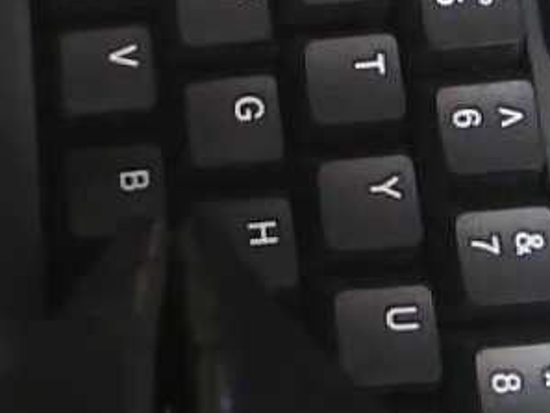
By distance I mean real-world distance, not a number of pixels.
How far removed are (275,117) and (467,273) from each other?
0.04 meters

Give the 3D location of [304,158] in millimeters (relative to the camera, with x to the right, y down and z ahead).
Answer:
(5, -8, 146)

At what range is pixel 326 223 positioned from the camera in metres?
0.14

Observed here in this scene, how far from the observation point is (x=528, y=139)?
0.15 meters

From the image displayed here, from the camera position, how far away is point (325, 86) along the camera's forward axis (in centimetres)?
14.5

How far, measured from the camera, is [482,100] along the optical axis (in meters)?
0.15

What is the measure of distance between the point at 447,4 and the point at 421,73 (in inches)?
0.45

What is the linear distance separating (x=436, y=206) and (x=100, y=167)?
5.2cm

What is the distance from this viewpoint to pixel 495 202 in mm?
148

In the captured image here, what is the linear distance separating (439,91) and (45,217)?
6.5 centimetres

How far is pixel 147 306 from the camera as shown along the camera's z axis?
0.303ft

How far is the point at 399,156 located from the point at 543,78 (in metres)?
0.03

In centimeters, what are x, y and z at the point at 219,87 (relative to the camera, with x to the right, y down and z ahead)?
(-0.9, -1.9, 14.3)

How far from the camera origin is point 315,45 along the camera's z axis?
144 millimetres

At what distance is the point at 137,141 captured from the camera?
0.14 metres

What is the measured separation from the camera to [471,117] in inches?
5.75

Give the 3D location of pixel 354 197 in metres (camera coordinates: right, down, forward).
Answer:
(0.012, -0.002, 0.144)
